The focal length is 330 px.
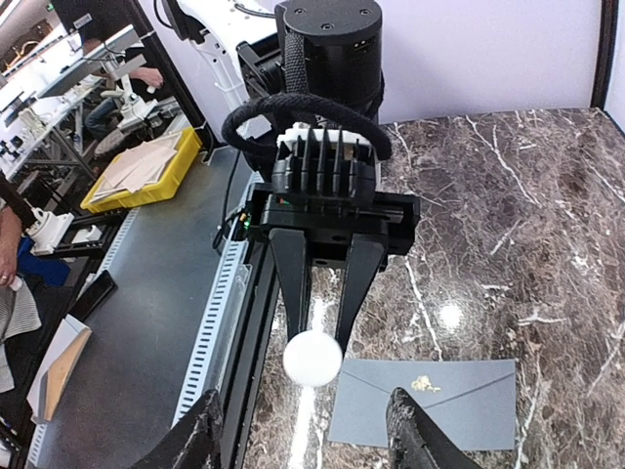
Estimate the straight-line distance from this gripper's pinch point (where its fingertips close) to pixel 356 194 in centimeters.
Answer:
6.8

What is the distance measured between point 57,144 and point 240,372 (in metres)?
3.45

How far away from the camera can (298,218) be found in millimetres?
181

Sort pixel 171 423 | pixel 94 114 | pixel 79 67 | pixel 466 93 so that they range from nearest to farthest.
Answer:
pixel 171 423
pixel 466 93
pixel 79 67
pixel 94 114

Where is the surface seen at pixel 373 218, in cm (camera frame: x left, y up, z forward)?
(-3.9, 0.9, 18.4)

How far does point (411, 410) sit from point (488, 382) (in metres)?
0.34

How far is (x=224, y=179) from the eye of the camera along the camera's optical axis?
0.76 m

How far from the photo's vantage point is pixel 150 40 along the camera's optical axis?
0.64m

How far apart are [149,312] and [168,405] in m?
0.19

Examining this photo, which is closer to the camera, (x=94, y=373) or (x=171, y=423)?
(x=171, y=423)

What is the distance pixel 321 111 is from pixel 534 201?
50.3 centimetres

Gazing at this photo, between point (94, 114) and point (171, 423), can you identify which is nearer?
point (171, 423)

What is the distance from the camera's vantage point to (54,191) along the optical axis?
8.320 ft

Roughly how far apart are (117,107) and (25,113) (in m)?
0.92

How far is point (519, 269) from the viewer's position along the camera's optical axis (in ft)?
1.31

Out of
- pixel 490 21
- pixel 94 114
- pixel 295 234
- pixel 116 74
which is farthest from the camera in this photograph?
pixel 94 114

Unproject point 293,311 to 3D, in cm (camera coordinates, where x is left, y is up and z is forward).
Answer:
(0.5, -4.1, 17.7)

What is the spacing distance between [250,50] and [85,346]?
0.64 m

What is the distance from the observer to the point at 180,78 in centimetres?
72.4

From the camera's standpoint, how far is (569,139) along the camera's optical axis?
50.1cm

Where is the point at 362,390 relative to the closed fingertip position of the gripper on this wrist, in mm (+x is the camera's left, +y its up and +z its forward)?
(-72, -136, 280)

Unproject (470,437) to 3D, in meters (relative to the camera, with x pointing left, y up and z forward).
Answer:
(-0.186, -0.225, 0.295)

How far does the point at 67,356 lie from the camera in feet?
1.64

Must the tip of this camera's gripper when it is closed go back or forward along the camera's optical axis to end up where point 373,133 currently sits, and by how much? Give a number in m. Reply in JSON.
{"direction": "forward", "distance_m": 0.020}

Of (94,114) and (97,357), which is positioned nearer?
(97,357)

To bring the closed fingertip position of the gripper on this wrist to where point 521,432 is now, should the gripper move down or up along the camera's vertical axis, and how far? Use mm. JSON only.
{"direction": "down", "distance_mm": 168}

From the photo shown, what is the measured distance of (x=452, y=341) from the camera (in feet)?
1.23
